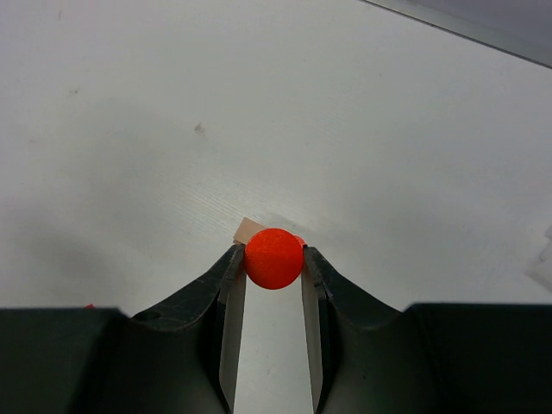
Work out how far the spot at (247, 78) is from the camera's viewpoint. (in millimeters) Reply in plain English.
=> Approximately 448 mm.
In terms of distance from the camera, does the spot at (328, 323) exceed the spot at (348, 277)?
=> nope
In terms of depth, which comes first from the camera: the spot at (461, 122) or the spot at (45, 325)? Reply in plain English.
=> the spot at (45, 325)
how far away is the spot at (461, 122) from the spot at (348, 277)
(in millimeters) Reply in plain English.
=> Roughly 232 mm in a straight line.
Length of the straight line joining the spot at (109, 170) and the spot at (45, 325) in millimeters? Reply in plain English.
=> Just about 455 mm.
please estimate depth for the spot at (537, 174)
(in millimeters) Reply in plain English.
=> The camera is 388 mm from the spot at (537, 174).
